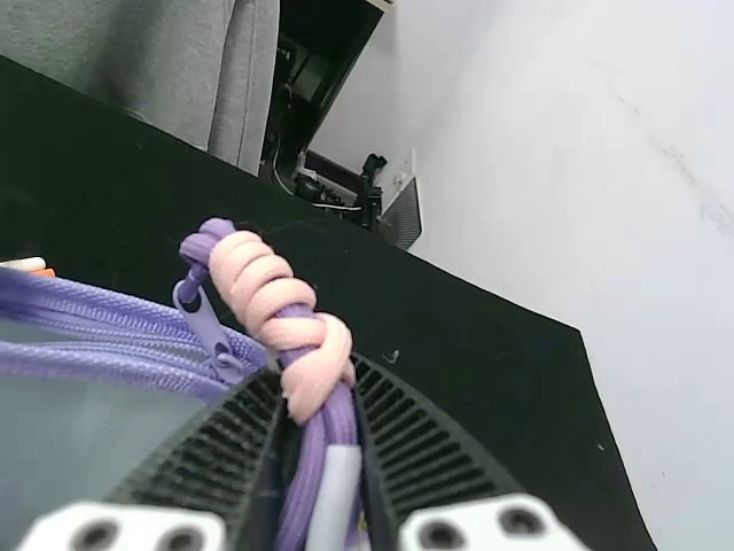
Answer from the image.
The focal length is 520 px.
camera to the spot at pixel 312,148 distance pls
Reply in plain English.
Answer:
The spot at pixel 312,148 lies at roughly 202.9 centimetres from the camera.
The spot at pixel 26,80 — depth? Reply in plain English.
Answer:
The depth at the spot at pixel 26,80 is 49.7 centimetres.
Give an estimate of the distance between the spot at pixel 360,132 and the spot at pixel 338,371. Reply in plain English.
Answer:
The straight-line distance between the spot at pixel 360,132 and the spot at pixel 338,371 is 189.0 centimetres.
